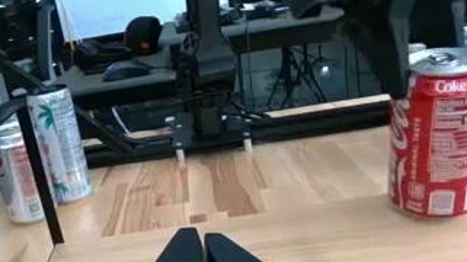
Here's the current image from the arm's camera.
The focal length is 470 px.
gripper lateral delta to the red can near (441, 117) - 196 millimetres right.
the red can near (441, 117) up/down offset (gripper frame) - 32 millimetres down.
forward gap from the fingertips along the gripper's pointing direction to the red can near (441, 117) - 250 millimetres.
